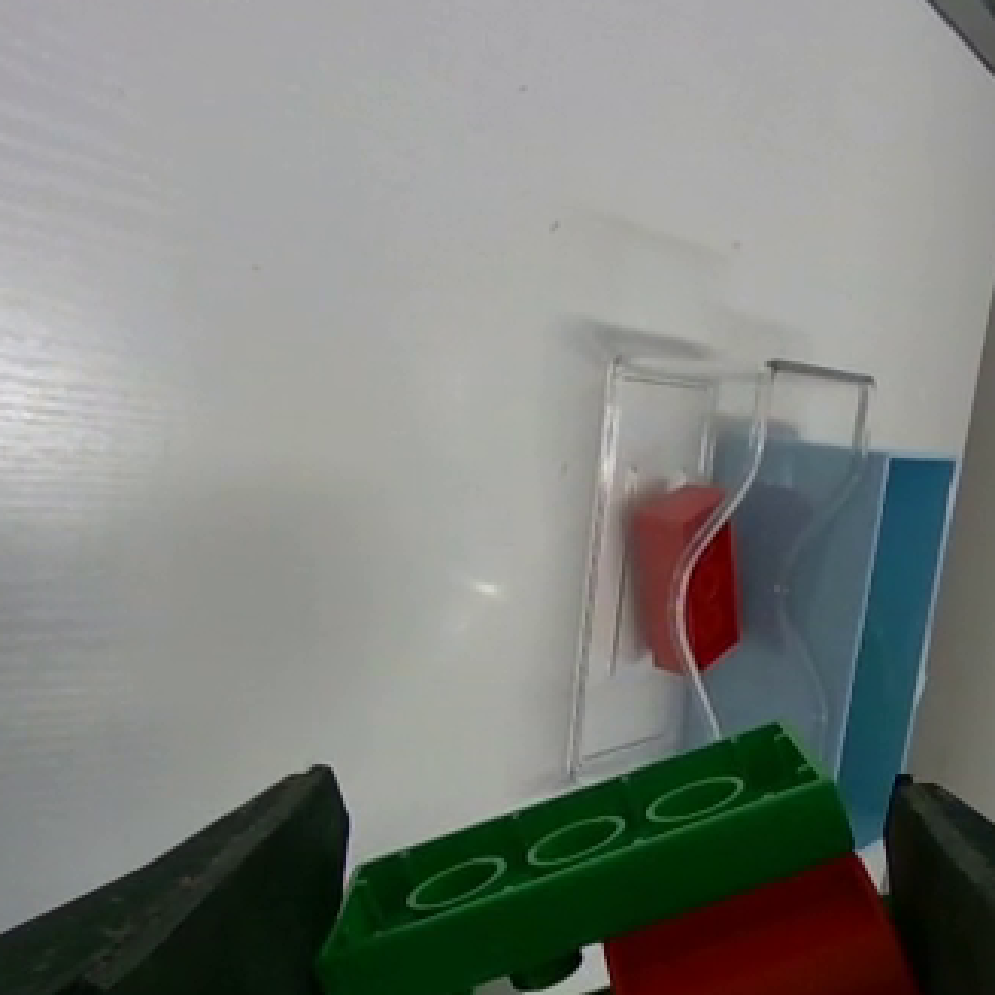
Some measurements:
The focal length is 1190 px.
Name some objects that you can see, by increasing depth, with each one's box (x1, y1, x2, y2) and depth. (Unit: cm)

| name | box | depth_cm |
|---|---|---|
| red block | [631, 485, 740, 673] | 42.4 |
| blue box | [701, 440, 956, 846] | 44.9 |
| clear plastic container | [567, 358, 877, 780] | 45.7 |

